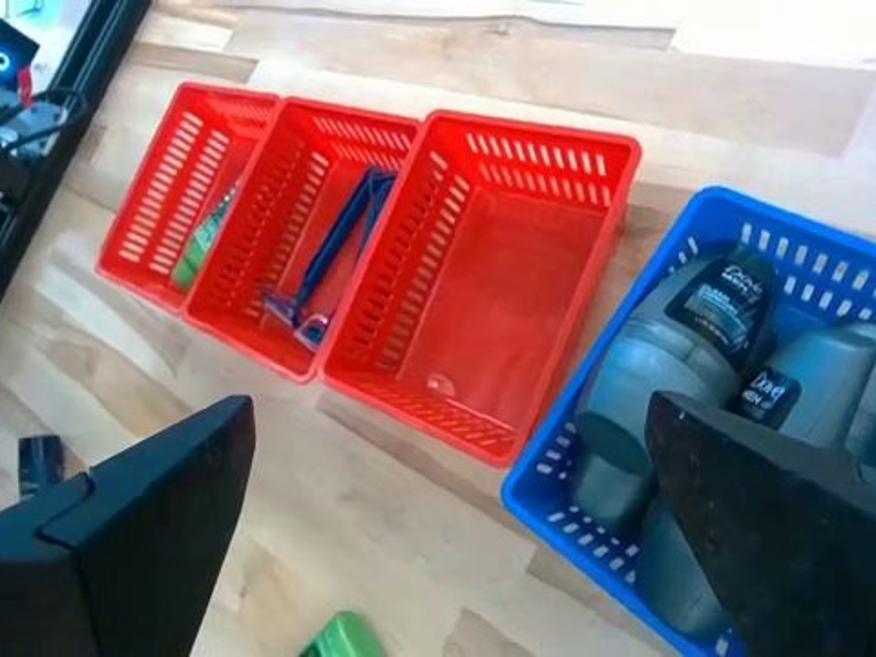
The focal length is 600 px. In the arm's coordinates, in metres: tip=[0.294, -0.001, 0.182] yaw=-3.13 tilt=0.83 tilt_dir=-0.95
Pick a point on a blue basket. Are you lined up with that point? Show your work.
Blue basket: at (851, 280)
Spot straight below the gripper: (617, 463)
Offset right in the picture ≈ 0.082 m
Offset up in the picture ≈ 0.067 m
Picture right, in the arm's axes = (cos(yaw), sin(yaw)) = (cos(-3.13), sin(-3.13)) = (-1.000, -0.012)
Picture up, in the arm's axes = (-sin(yaw), cos(yaw)) = (0.012, -1.000)
Move = offset right * picture right + offset up * picture up = 0.082 * (-1.000, -0.012) + 0.067 * (0.012, -1.000) = (-0.081, -0.068) m
New position = tip + move = (0.294, -0.001) + (-0.081, -0.068) = (0.213, -0.069) m
Length of the move = sqrt((-0.081)^2 + (-0.068)^2) = 0.106 m
Lined up (within 0.02 m)? 0.106 >= 0.02, so no
